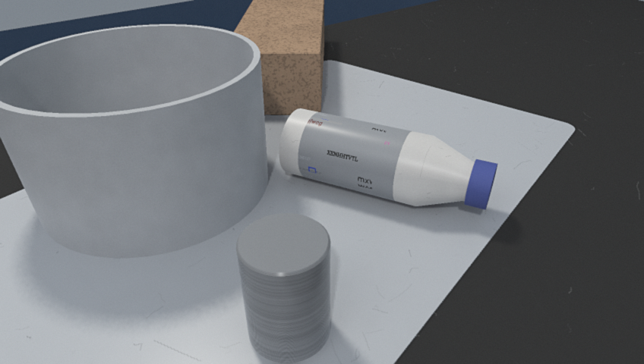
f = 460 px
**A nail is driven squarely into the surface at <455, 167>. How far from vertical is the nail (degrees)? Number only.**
40

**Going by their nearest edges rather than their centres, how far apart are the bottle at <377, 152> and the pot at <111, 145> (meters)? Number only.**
0.01

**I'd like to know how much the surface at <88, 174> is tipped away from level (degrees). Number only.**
89

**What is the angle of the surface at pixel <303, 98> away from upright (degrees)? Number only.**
0

